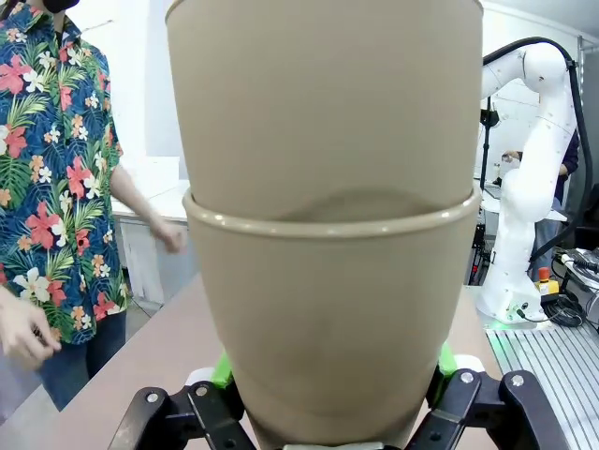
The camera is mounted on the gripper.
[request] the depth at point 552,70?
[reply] 57.0 cm
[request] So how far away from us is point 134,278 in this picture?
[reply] 213.3 cm
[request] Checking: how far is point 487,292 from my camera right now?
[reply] 85.2 cm
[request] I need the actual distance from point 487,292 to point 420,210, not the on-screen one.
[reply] 95.1 cm
